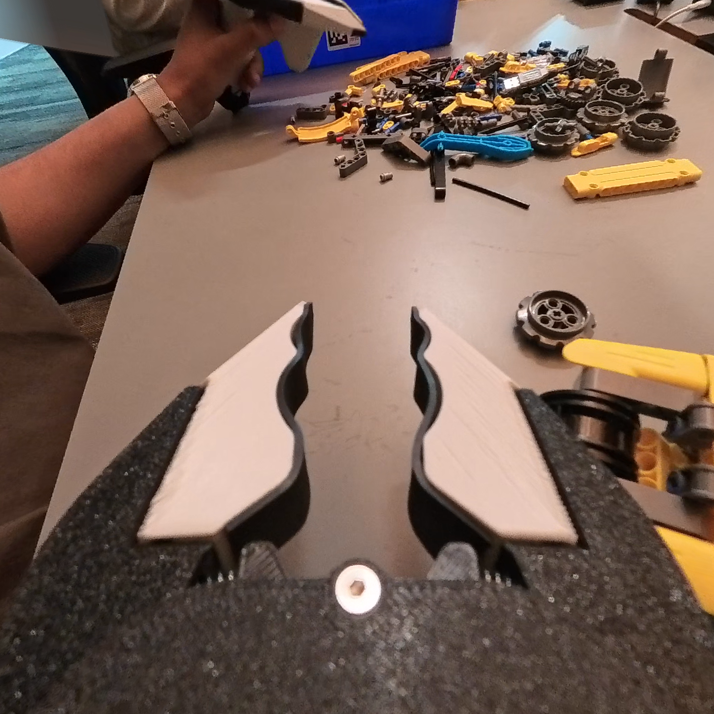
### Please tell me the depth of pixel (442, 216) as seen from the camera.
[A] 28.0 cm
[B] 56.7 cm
A

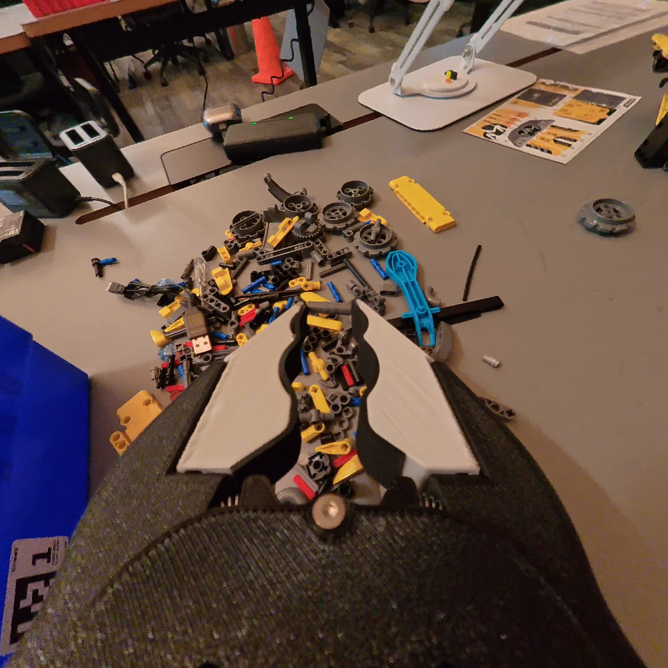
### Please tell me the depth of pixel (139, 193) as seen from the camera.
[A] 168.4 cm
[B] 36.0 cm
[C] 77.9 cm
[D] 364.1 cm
B

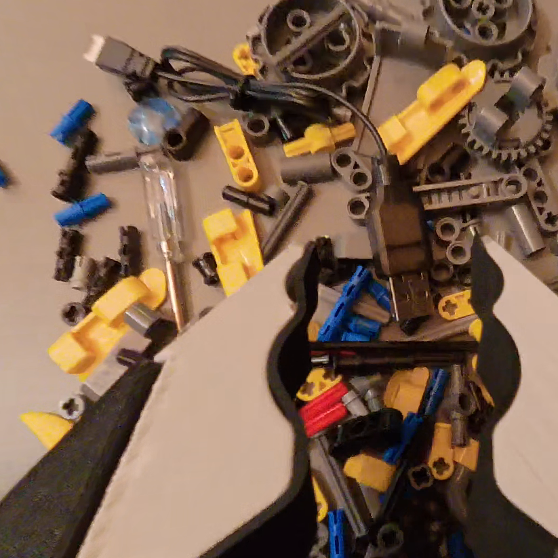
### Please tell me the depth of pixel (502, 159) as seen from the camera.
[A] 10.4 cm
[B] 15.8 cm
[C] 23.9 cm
B

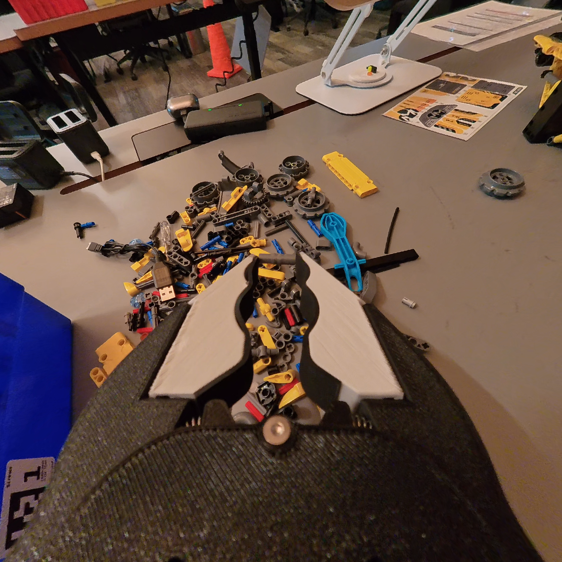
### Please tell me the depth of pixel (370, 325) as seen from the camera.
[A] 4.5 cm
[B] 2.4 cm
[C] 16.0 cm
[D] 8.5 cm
D

